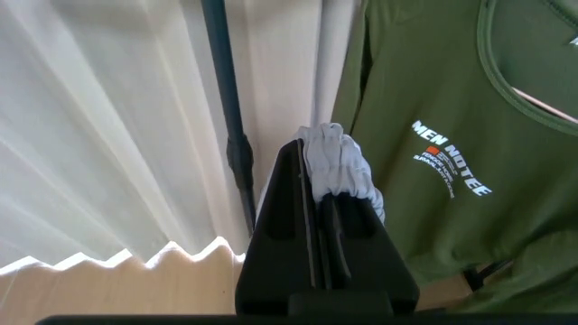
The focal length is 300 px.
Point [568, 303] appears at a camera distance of three hundred seventy-eight millimetres.
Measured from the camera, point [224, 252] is one thousand one hundred twenty-five millimetres away.
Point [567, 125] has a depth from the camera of two hundred eighty-two millimetres.
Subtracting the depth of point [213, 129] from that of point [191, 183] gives one hundred ninety-six millimetres.
